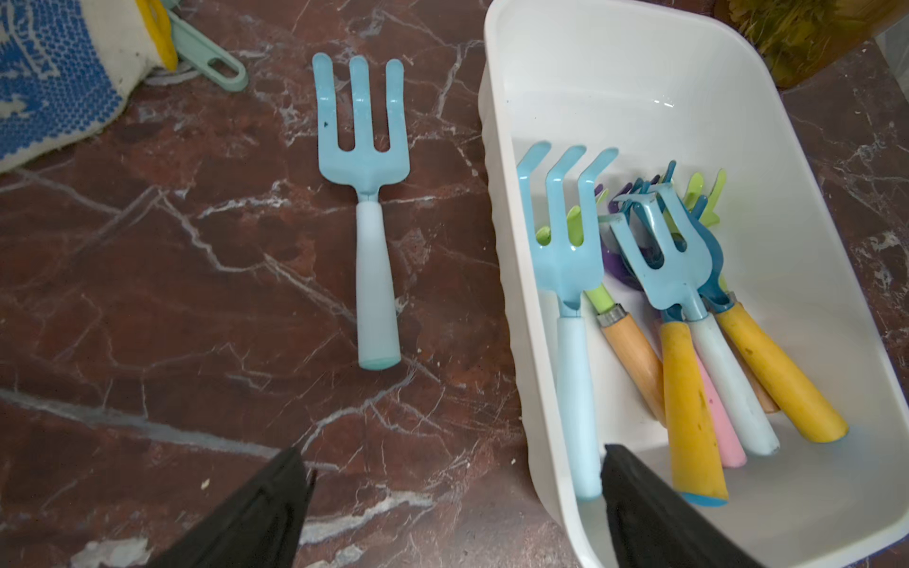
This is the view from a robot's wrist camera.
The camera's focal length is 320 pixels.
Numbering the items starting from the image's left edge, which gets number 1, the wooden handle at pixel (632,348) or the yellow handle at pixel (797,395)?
the wooden handle
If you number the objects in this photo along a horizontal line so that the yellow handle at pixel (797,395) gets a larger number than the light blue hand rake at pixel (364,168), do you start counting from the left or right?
left
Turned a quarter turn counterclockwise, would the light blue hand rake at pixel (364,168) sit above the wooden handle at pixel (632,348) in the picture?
no
